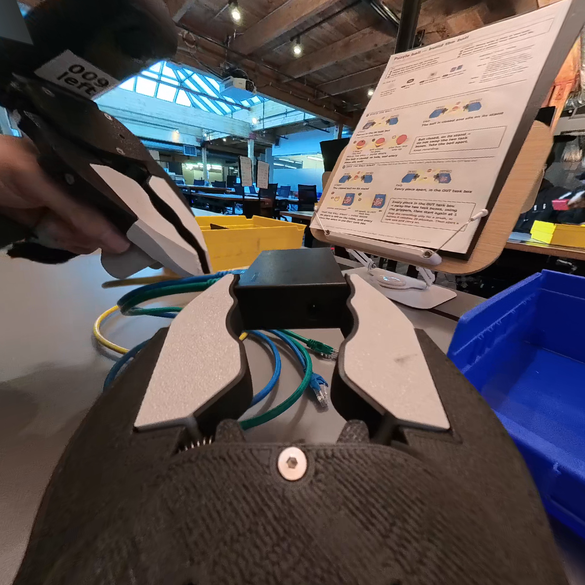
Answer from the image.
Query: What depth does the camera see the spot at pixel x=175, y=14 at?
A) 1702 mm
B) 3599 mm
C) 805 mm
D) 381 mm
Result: B
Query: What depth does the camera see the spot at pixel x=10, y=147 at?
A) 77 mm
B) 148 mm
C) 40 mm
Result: B
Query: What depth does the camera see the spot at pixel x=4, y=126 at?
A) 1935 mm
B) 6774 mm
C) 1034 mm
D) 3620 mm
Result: D
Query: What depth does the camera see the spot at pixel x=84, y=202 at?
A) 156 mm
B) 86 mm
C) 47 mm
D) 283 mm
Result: A
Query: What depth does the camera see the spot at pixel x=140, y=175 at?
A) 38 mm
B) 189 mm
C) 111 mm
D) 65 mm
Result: B
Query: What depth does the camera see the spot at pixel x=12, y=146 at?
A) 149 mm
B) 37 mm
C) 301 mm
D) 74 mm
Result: A
